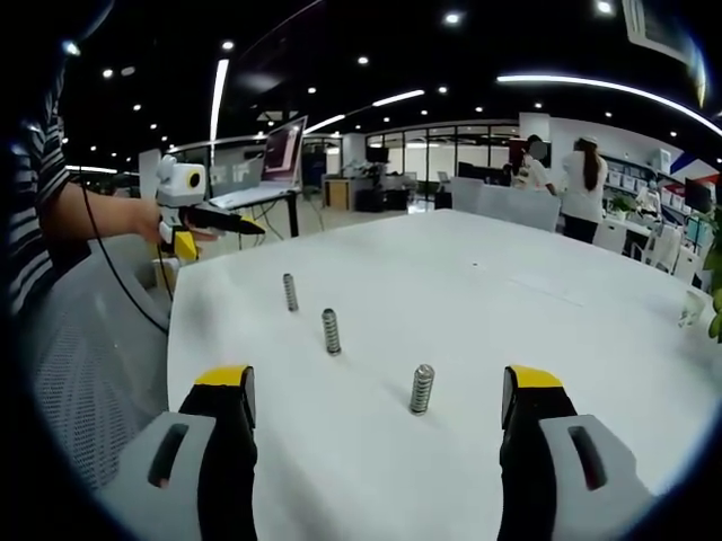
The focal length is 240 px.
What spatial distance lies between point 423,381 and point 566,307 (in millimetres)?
341

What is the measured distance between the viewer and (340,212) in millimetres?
5251

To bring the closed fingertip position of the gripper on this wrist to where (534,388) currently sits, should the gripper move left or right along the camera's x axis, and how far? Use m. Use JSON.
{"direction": "right", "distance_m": 0.048}

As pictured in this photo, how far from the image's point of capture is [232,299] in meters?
0.378

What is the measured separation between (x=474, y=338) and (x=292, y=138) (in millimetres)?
789

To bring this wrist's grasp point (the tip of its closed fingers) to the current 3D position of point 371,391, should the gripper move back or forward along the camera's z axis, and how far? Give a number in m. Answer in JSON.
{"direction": "forward", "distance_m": 0.085}

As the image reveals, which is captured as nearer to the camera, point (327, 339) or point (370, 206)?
point (327, 339)

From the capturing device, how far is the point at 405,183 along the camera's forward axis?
5732mm

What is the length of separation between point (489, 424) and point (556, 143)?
226.84 inches

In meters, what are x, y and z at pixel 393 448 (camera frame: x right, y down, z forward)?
(0.017, 0.146, 0.151)

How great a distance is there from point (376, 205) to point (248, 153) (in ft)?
11.558

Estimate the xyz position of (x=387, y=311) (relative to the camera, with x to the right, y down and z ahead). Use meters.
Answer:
(0.023, 0.066, 0.347)

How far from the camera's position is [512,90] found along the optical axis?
3290mm

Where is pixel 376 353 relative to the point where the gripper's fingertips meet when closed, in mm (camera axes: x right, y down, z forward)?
(1, 38, 138)

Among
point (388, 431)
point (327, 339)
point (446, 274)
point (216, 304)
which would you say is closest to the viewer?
point (388, 431)

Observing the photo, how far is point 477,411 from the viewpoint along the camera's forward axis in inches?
6.91

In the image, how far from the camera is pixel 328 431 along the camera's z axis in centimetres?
16.7

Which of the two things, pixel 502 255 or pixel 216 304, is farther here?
pixel 502 255

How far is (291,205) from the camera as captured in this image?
3.066 feet

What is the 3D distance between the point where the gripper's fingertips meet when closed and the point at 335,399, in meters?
0.107

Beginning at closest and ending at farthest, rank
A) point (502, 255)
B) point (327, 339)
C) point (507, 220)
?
point (327, 339) < point (502, 255) < point (507, 220)

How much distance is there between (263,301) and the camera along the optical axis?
37.3 cm

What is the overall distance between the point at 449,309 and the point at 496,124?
20.325 ft

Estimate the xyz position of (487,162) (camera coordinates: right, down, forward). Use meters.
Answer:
(2.782, -2.485, 4.860)

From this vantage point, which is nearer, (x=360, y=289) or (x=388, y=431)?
(x=388, y=431)

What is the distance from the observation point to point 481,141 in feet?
15.772

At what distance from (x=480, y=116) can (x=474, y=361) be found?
20.722ft
